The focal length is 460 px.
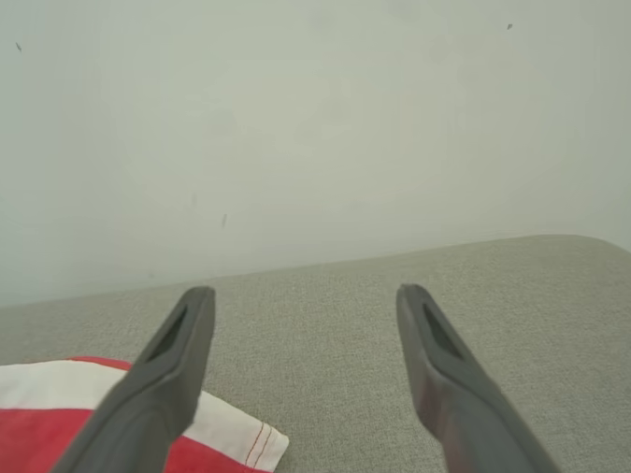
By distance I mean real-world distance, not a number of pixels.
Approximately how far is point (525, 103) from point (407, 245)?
0.235m

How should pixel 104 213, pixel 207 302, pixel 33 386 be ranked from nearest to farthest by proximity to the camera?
pixel 207 302, pixel 33 386, pixel 104 213

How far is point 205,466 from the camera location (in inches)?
8.45

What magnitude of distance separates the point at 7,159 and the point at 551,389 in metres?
0.622

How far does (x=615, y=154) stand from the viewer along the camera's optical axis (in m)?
0.606

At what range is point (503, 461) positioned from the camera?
6.4cm

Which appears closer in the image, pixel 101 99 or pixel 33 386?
pixel 33 386

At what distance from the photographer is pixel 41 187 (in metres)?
0.572

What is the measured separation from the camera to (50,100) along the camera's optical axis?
20.89 inches

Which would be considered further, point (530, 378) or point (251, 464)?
point (530, 378)

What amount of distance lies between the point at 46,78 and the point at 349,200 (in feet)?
1.264

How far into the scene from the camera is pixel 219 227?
2.008 ft

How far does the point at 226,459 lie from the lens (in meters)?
0.229

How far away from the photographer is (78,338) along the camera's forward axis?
1.269 feet

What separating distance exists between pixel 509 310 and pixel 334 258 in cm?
30.9

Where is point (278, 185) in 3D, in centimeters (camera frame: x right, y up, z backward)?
(-4.9, 6.5, -59.3)

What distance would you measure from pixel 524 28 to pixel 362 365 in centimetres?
45.0

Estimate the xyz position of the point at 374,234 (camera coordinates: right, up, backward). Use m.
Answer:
(0.081, 0.003, -0.632)

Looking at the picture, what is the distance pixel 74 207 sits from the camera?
1.920ft

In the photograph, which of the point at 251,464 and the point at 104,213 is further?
the point at 104,213

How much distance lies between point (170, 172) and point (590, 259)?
0.481m

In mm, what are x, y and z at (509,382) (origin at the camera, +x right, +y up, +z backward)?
(127, -96, -296)

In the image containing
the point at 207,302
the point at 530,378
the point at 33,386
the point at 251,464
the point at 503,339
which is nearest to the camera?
the point at 207,302
